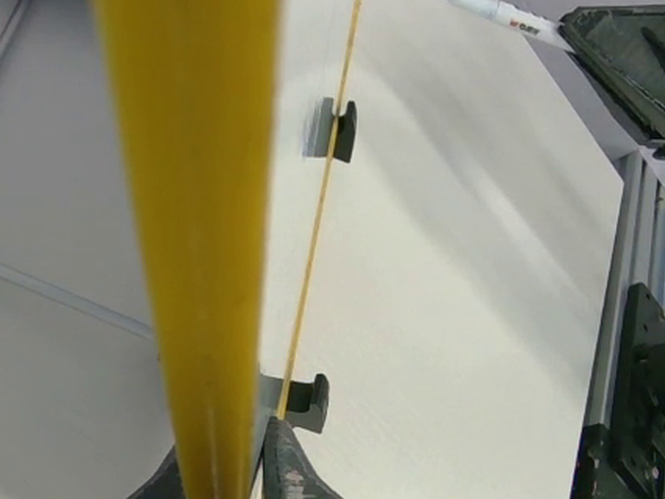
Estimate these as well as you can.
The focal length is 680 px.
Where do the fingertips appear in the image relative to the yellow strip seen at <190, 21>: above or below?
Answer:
Below.
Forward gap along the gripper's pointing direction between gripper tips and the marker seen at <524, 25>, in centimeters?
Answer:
25.3 centimeters.
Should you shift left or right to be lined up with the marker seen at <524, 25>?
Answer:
Right.
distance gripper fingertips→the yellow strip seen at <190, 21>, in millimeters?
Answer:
115 millimeters.
